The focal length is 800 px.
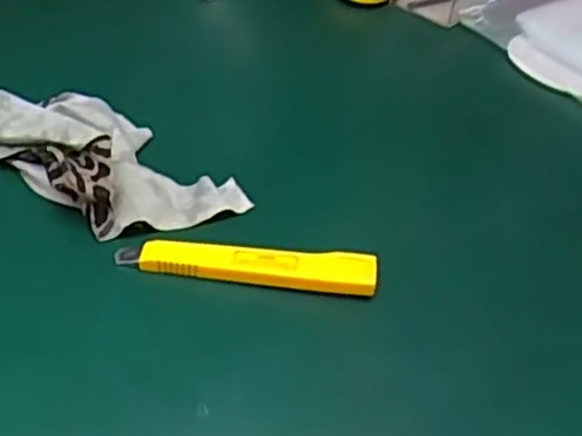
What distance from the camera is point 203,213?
419mm

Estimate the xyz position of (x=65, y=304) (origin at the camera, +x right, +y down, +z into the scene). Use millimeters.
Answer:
(-105, 40, 364)

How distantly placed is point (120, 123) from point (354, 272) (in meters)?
0.173

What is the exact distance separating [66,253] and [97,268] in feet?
0.068

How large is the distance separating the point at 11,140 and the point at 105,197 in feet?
0.239

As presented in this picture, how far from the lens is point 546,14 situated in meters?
0.616

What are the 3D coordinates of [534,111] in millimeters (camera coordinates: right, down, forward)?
(166, -72, 559)

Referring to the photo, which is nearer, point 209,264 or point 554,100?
point 209,264

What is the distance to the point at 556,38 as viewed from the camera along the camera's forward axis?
603mm

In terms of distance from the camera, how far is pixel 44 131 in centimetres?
41.9

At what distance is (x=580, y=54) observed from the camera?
0.592 m

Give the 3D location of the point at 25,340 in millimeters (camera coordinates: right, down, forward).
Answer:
(-118, 54, 345)

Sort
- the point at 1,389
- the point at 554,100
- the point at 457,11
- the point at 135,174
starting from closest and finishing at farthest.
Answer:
the point at 1,389
the point at 135,174
the point at 554,100
the point at 457,11

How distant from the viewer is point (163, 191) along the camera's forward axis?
42.4 centimetres

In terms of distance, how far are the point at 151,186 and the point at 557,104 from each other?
0.287 m

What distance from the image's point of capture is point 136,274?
0.382 m

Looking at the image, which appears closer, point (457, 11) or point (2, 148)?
point (2, 148)

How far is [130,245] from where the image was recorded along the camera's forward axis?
397mm

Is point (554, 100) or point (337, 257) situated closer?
point (337, 257)

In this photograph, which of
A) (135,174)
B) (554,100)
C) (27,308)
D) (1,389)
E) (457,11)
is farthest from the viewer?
(457,11)

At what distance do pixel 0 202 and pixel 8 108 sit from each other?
55 mm

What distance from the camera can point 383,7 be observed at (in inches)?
25.04

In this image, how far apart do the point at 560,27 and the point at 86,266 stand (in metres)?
0.409
